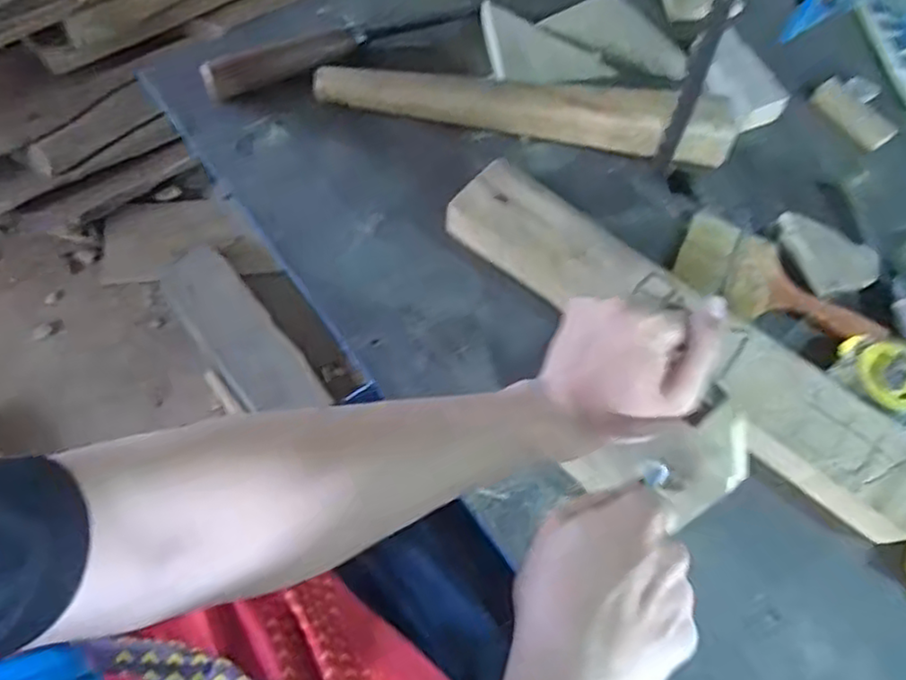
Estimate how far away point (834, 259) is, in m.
0.569
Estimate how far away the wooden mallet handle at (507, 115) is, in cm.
60.5
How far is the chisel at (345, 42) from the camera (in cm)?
63.7
